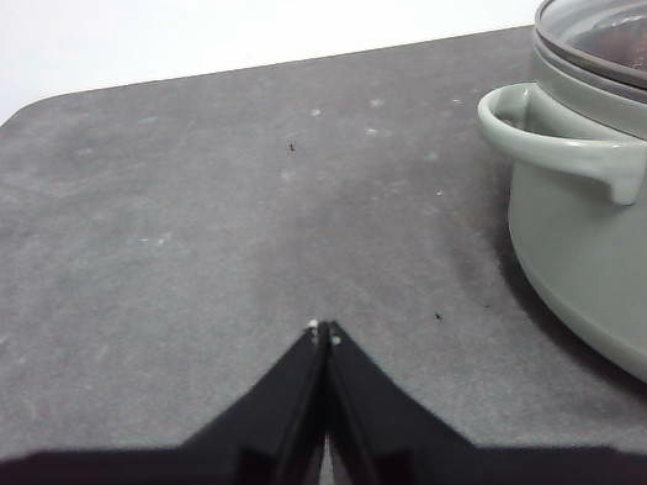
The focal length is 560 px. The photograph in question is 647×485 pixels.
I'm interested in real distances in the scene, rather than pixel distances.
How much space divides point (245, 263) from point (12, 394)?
5.82 inches

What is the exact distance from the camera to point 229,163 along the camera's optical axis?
19.68 inches

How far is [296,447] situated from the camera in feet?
0.295

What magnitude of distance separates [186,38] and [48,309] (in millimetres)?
480

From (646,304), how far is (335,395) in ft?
0.537

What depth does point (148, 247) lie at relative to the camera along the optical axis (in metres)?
0.402

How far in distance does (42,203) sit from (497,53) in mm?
514

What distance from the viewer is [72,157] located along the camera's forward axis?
55.8 cm

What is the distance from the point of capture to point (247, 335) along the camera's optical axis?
12.34 inches

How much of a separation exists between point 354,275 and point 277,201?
0.116 metres

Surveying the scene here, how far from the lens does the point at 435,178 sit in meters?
0.431

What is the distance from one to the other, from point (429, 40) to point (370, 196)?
1.368 feet

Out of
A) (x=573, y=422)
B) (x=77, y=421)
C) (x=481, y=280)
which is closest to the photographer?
(x=573, y=422)

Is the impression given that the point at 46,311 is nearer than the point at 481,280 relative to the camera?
No

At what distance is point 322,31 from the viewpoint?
0.732 m

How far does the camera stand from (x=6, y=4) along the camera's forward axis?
687 millimetres

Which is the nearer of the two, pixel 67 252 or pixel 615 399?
pixel 615 399

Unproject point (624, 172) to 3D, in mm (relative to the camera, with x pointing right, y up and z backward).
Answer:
(104, 24, -194)

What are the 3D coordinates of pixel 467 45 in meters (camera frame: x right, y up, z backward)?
(0.181, 0.248, -0.698)

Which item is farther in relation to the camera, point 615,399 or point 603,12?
point 603,12

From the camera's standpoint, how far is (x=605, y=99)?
200 mm

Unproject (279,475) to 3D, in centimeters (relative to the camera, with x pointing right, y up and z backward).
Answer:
(-0.6, -3.1, -7.7)

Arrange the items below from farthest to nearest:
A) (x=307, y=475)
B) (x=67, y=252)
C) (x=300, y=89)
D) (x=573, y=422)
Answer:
(x=300, y=89) > (x=67, y=252) > (x=573, y=422) > (x=307, y=475)
